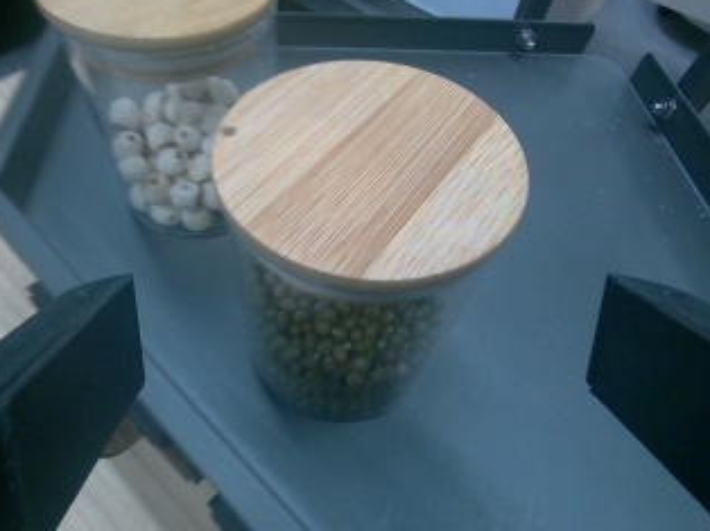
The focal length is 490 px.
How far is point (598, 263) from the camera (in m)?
0.187
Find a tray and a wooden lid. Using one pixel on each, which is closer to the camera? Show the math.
Tray: pixel (500, 453), depth ≈ 14.4 cm
Wooden lid: pixel (371, 175), depth ≈ 9.7 cm
Depths: 9.7 < 14.4
Answer: wooden lid
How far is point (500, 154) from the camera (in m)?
0.102
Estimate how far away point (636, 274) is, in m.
0.184
